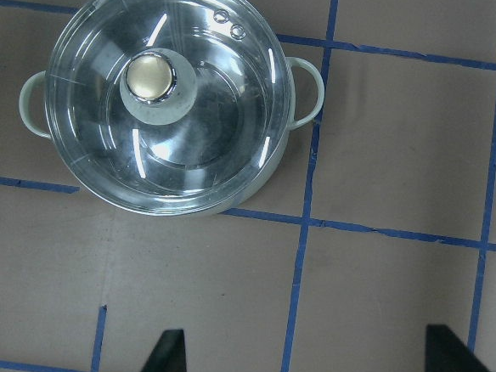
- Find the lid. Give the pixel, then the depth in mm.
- (212,116), 482mm
